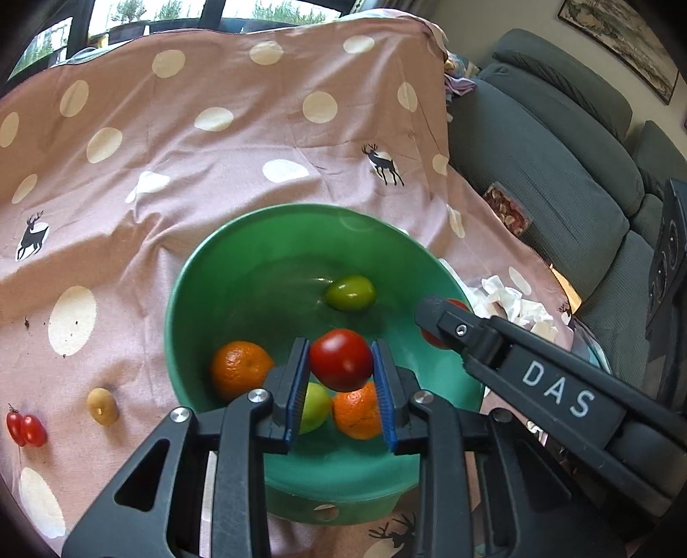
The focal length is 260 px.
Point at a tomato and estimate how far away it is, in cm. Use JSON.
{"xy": [342, 359], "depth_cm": 10.5}
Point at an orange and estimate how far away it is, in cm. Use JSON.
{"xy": [240, 369], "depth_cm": 14.3}
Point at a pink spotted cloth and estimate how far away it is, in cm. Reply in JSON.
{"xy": [240, 142], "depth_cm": 35.4}
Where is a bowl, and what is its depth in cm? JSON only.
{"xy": [207, 274], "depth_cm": 15.3}
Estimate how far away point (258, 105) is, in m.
0.379
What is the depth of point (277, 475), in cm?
9.8
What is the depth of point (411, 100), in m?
0.445
